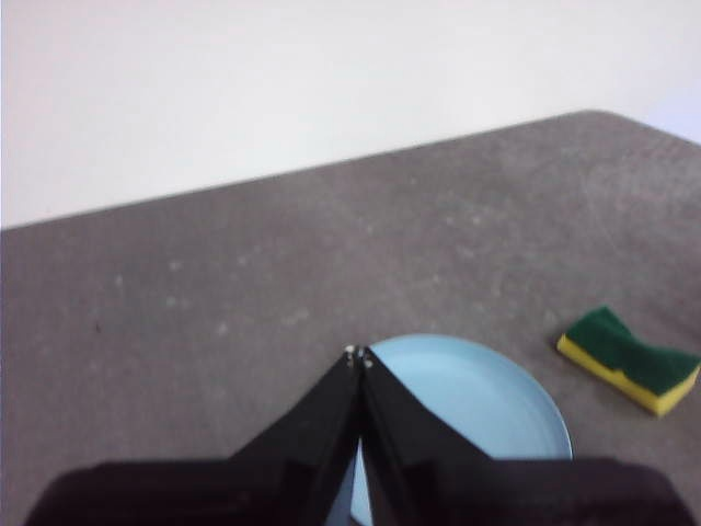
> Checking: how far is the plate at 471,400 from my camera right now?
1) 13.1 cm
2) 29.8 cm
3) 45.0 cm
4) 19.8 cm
3
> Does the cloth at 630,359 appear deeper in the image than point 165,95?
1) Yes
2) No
2
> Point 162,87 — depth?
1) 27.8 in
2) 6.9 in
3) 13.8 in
1
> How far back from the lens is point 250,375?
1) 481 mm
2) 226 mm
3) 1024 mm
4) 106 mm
1
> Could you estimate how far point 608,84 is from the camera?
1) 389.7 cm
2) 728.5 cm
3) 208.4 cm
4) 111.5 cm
4
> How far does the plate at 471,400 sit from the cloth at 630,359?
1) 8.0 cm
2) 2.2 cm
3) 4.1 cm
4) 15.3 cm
4
